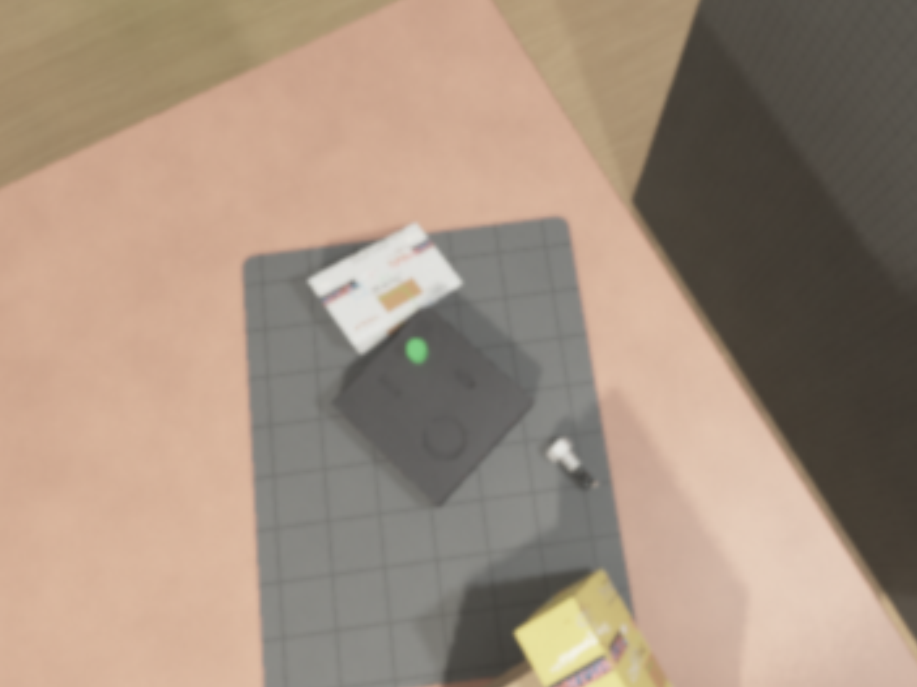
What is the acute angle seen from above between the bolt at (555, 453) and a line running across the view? About 49 deg.
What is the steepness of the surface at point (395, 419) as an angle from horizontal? About 0 deg.
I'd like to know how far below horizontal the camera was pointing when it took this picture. About 76 deg.
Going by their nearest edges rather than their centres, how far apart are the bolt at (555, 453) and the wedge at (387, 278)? About 14 cm.
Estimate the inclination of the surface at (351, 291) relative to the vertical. About 73 deg.
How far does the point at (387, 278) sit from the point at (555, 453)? About 18 cm.
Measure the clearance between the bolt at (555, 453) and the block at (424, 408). About 3 cm.
